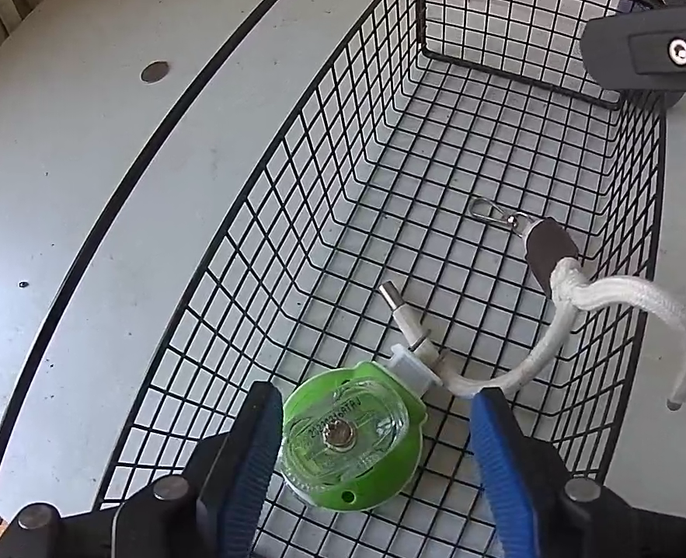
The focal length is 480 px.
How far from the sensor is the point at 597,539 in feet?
0.19

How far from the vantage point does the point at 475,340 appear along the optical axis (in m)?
0.23

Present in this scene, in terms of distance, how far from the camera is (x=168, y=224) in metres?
0.28

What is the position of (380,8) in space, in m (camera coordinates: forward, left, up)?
(0.338, -0.027, 0.216)

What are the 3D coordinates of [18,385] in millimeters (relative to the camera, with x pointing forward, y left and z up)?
(96, 80, -26)

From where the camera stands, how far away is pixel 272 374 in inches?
9.28

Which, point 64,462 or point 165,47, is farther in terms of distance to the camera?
point 165,47

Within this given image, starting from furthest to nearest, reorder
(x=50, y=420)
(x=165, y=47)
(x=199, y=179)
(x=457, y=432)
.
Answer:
(x=165, y=47), (x=199, y=179), (x=50, y=420), (x=457, y=432)

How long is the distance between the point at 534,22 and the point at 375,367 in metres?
0.30

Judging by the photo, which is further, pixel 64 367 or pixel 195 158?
pixel 195 158

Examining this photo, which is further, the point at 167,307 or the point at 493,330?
the point at 167,307

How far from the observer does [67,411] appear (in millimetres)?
241

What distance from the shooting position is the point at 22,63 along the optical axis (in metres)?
0.38

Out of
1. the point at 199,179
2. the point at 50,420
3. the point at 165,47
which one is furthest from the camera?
the point at 165,47

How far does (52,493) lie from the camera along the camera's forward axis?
0.22 metres

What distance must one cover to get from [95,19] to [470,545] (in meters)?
0.53

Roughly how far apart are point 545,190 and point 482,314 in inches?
3.44

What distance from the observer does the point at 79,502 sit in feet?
0.72

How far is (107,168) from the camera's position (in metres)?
0.30

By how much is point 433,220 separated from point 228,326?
0.13m

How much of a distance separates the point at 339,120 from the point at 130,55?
0.693 ft

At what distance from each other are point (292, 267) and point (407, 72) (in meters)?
0.15

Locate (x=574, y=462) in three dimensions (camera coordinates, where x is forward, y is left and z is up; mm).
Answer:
(196, -108, -87)
